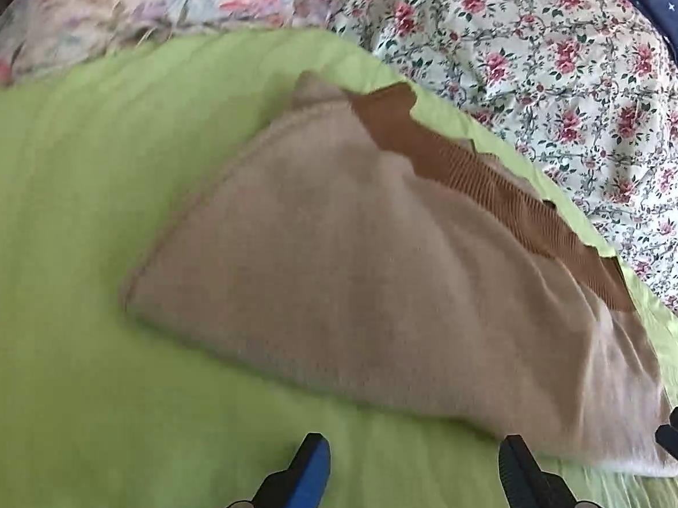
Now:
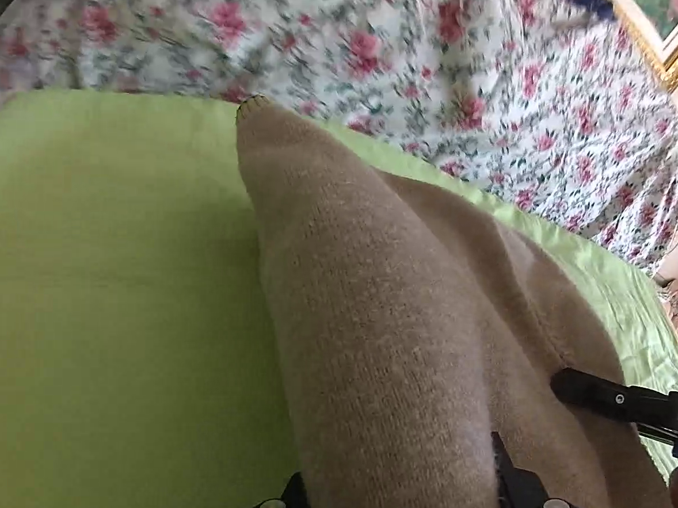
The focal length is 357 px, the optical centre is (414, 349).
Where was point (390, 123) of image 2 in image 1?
[570, 181]
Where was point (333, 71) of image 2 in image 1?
[548, 130]
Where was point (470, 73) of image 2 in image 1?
[630, 163]
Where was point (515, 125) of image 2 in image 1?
[649, 209]
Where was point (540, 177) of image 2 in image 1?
[655, 255]
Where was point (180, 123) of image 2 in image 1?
[453, 119]
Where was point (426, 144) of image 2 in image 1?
[588, 204]
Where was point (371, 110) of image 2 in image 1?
[561, 166]
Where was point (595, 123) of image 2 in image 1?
out of view
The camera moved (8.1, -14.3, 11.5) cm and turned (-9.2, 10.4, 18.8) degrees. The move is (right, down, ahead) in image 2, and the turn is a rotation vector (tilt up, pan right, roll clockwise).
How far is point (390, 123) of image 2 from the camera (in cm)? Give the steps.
Match in image 1: (570, 181)
Lens distortion: too large to triangulate
Estimated depth ≈ 35.2 cm
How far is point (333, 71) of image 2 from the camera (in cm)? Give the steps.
Match in image 1: (548, 130)
Lens distortion: too large to triangulate
Estimated depth ≈ 27.4 cm
